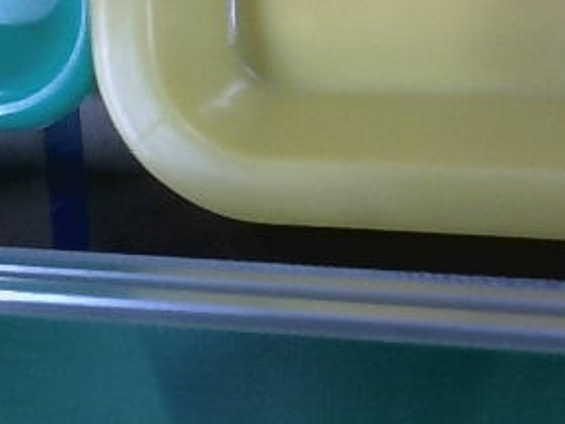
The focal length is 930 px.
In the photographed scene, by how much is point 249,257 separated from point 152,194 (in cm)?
2.9

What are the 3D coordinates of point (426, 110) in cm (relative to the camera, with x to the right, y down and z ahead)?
(3.1, -2.2, 20.6)

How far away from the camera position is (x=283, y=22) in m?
0.210

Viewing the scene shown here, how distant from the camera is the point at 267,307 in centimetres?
16.2

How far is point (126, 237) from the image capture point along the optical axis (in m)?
0.232

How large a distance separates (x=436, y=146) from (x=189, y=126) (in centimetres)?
5.1

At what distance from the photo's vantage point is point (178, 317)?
162 millimetres

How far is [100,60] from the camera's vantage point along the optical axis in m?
0.189

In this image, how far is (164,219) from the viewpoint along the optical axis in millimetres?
230

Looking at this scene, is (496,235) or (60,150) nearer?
(496,235)

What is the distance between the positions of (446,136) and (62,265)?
83 mm

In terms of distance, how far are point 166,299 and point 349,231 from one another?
0.187ft

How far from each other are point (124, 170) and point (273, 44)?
49 millimetres

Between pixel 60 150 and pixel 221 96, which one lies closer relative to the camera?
pixel 221 96

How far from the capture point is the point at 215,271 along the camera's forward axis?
0.575 ft

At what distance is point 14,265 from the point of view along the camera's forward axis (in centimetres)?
17.8

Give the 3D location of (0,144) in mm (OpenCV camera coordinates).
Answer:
(-72, -17, 231)

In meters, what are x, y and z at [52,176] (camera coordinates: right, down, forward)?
(-0.058, -0.009, 0.231)

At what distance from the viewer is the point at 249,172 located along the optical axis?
0.192m

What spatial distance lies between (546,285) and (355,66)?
69 millimetres
